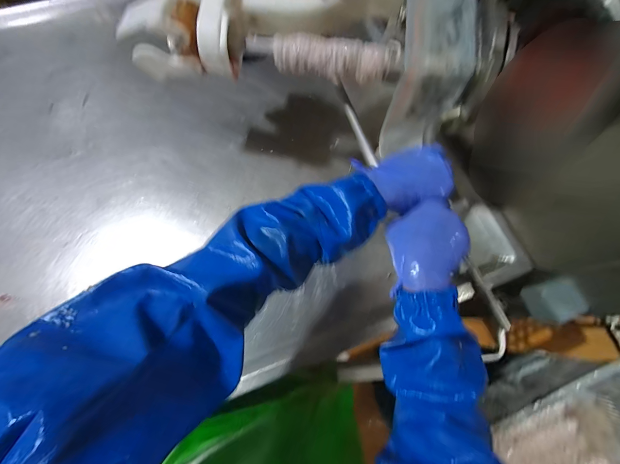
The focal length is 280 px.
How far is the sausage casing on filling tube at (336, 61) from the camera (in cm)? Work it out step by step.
Edges: (272, 54), (401, 65)
True size ≈ 19.8 cm
Size in pixels = √((401 − 272)² + (65 − 54)²) = 129 px
Depth = focal length × true size / size in pixels = 280 × 19.8 / 129 = 43.0 cm
